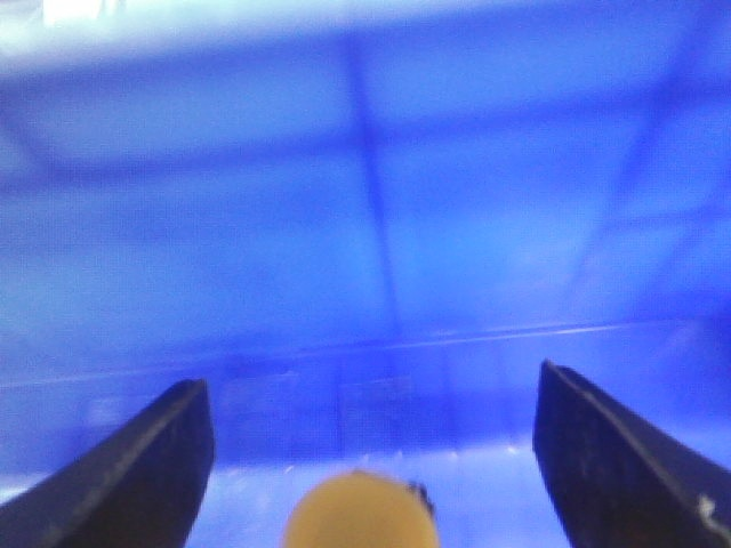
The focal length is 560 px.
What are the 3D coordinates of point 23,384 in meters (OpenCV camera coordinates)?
(-0.151, 0.055, 0.252)

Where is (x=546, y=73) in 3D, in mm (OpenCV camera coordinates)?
(40, -41, 124)

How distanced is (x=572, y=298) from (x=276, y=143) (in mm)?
136

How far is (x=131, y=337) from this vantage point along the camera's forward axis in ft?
0.734

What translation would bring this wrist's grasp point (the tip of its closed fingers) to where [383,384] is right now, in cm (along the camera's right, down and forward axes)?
(0.6, 2.0, 12.1)

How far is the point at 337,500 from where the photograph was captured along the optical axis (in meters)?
0.144

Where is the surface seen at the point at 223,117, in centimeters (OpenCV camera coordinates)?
(-3.2, -3.3, 12.8)

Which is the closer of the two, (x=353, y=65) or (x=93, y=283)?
(x=353, y=65)

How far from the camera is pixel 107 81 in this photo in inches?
4.65

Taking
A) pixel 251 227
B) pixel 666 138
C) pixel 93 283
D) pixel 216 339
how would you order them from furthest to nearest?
pixel 216 339, pixel 93 283, pixel 251 227, pixel 666 138

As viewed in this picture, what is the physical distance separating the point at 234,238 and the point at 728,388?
0.199 metres

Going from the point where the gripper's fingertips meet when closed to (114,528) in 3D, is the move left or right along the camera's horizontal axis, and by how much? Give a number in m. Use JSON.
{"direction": "left", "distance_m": 0.036}

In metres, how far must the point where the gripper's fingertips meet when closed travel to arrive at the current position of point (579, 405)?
0.040

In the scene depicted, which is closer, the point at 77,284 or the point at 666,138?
the point at 666,138

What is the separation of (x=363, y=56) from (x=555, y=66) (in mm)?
42

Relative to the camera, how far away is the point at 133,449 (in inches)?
3.36

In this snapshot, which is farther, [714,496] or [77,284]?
[77,284]

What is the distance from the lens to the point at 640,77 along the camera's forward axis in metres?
0.127

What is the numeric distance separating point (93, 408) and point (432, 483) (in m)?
0.148

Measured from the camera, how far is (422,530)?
0.453 feet

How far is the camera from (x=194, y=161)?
0.140 m

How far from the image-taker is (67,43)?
113 millimetres

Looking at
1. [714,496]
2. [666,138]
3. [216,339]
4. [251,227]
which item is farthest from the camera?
[216,339]

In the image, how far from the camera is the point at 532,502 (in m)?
0.213

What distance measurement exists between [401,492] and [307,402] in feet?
0.329

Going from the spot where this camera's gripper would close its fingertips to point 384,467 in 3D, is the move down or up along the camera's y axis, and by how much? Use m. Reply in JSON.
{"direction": "down", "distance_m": 0.050}
